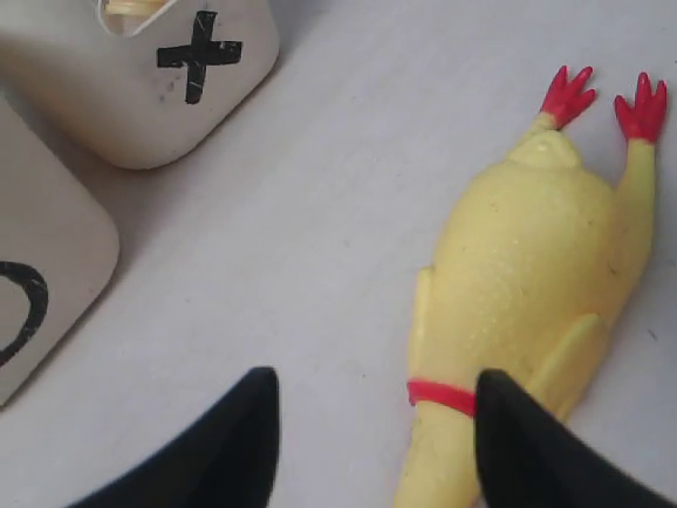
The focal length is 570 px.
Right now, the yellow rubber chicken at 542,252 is 12.6 cm from the gripper tips.
